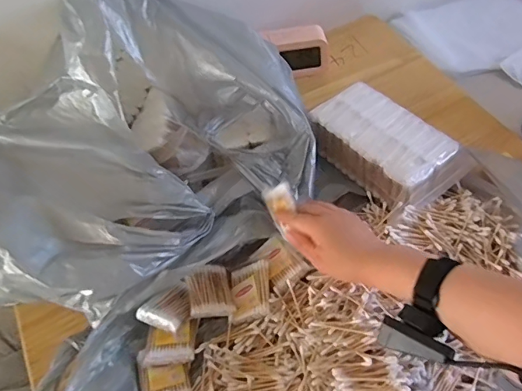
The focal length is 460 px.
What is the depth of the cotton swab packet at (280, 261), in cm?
60.7
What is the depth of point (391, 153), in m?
0.654
